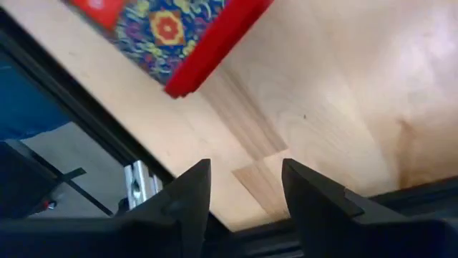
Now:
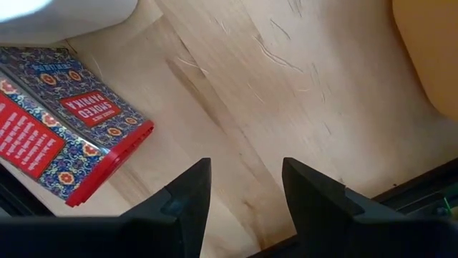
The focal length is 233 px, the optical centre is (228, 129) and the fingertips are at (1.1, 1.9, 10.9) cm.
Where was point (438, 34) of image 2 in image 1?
out of view
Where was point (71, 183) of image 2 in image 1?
[177, 43]
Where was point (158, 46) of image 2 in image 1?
out of view
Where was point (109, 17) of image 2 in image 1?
out of view
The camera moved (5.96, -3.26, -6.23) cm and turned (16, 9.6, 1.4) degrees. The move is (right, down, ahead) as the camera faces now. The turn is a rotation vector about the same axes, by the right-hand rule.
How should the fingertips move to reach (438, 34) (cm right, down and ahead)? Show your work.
In image 1: out of view, so can't triangulate
Depth by eye ≈ 11.9 cm
Right of the camera = (x − centre x) × depth ÷ focal length = (438 − 228) × 11.9 ÷ 233 = 10.7 cm
Down from the camera = (y − centre y) × depth ÷ focal length = (34 − 129) × 11.9 ÷ 233 = -4.9 cm
Offset = (right, down, depth) − fingertips = (10.7, -4.9, 11.9) − (1.1, 1.9, 10.9) = (9.6, -6.8, 1.0) cm
Between the fingers? no
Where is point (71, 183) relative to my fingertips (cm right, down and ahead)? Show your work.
In image 1: (177, 43)
Lens distortion: small
Without the rotation = (177, 43) rotated by (-16, -9.6, -1.4) degrees = (137, 111)
Shift in y = 111 − 183 = -72 px
Pixels from centre = 111 − 129 = -18 px
Depth = (focal length × move down − pixels from centre × move ahead) ÷ shift = (233 × (-3.26) − (-18) × (-6.23)) ÷ (-72) = (-759.58 − 112.14) ÷ (-72) = -871.72 ÷ (-72) = 12.1 cm
Right of the camera = (x − centre x) × depth ÷ focal length = (71 − 228) × 12.1 ÷ 233 = -8.2 cm
Down from the camera = (y − centre y) × depth ÷ focal length = (183 − 129) × 12.1 ÷ 233 = 2.8 cm
Offset = (right, down, depth) − fingertips = (-8.2, 2.8, 12.1) − (1.1, 1.9, 10.9) = (-9.3, 0.9, 1.2) cm
Between the fingers? no
